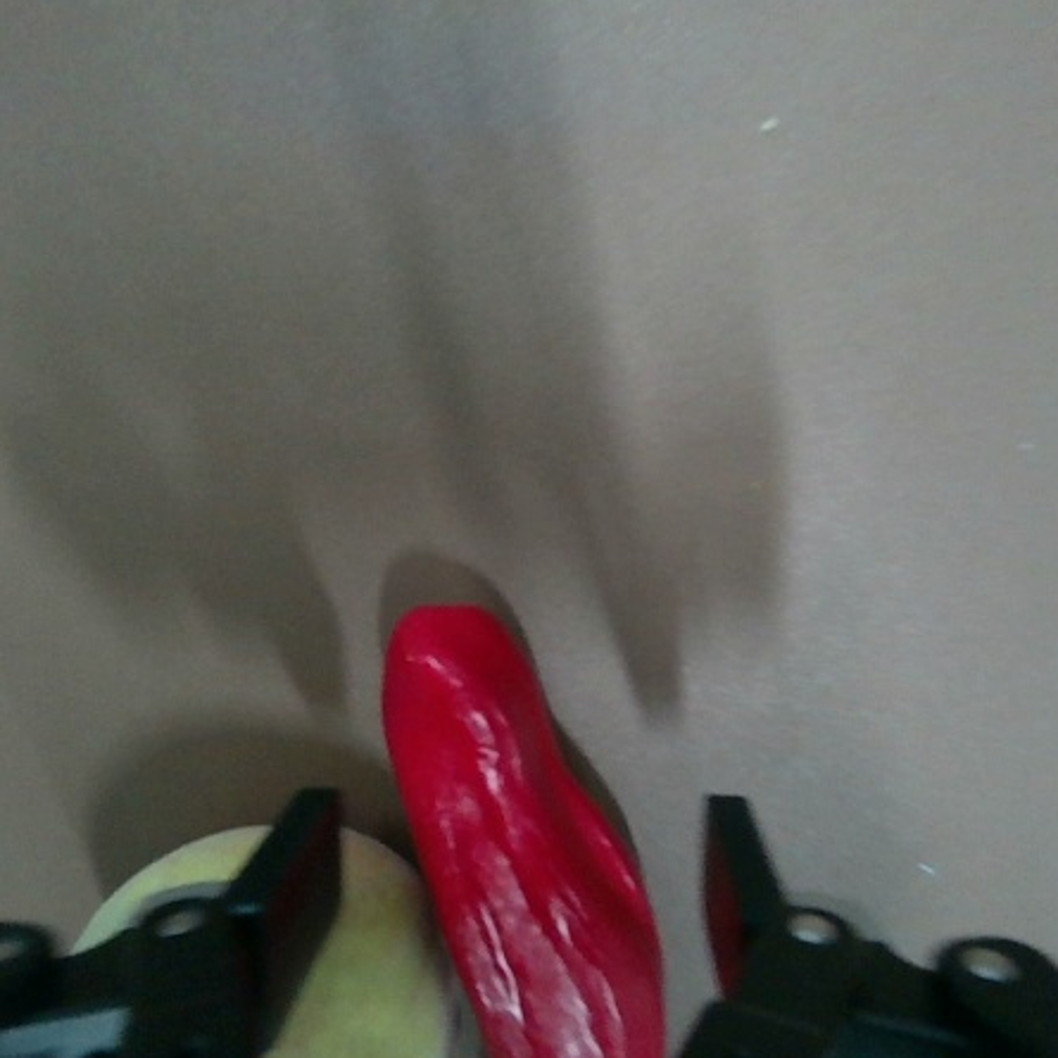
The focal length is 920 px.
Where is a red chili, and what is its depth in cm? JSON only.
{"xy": [540, 902], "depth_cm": 15.6}
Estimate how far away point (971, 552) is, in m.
0.167
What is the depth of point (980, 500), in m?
0.164
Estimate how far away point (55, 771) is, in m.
0.183
